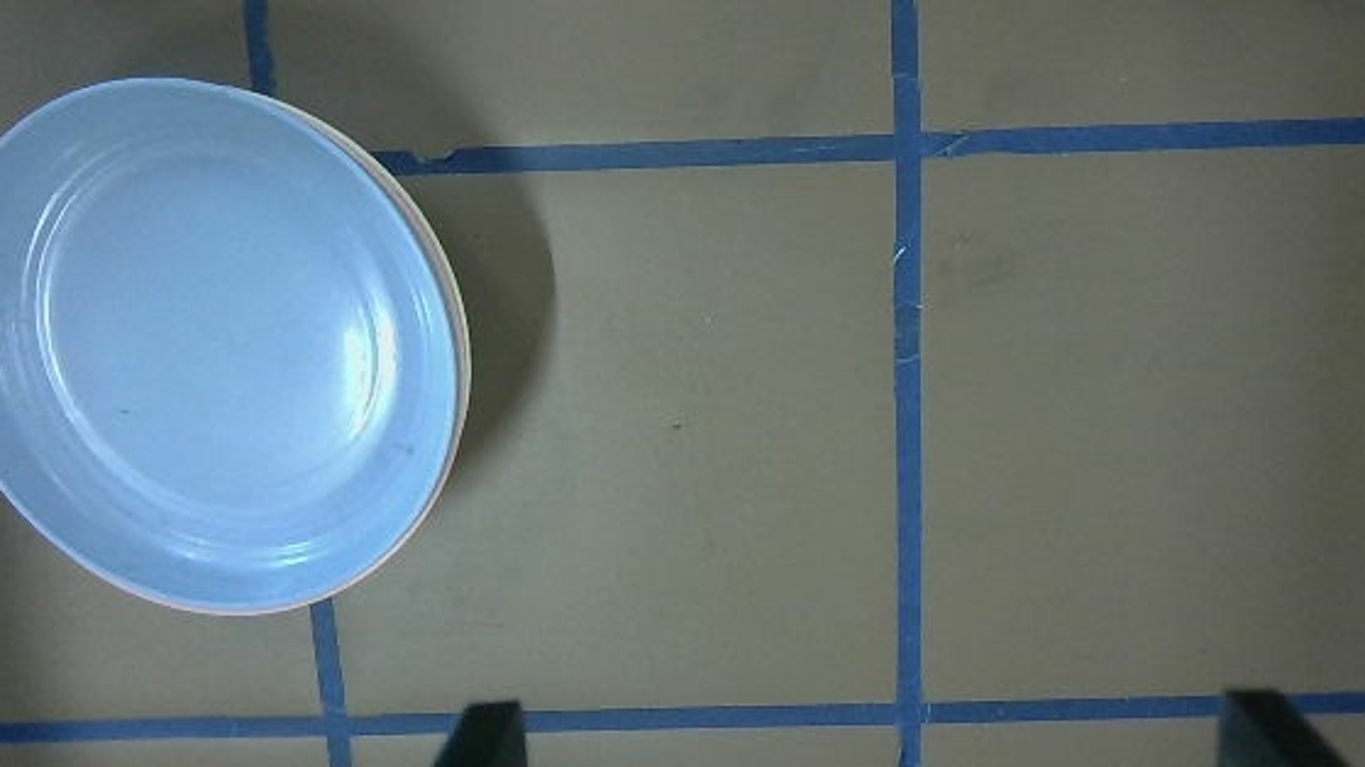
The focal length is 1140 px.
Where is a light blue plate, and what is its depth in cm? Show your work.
Location: (230, 330)
Edge pixels: (231, 89), (231, 611)
Size in the image = 611 - 89 = 522 px
Physical size ~ 20.5 cm
Depth = focal length * physical size / size in the image = 1140 * 20.5 / 522 = 44.8 cm
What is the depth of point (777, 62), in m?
0.43
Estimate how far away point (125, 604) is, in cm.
48.0
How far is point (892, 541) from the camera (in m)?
0.47
